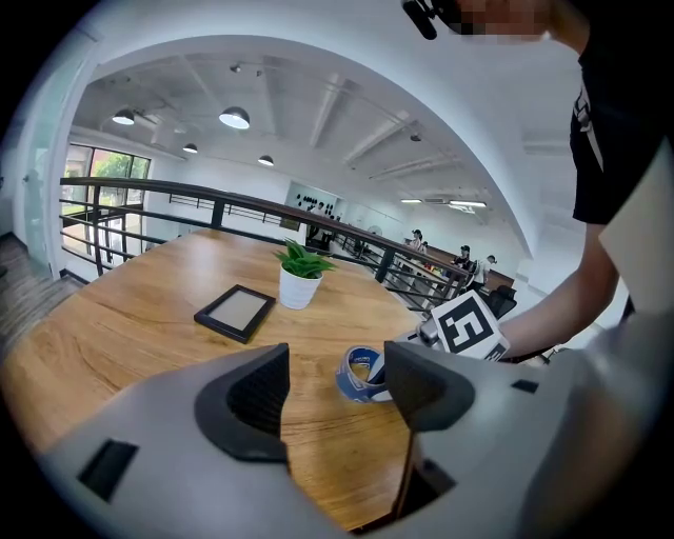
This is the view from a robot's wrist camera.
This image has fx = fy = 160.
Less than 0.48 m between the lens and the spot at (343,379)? yes
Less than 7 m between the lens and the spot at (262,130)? yes
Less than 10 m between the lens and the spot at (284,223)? yes
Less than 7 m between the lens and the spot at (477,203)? yes
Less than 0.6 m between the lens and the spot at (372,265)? no
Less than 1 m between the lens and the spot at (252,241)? yes
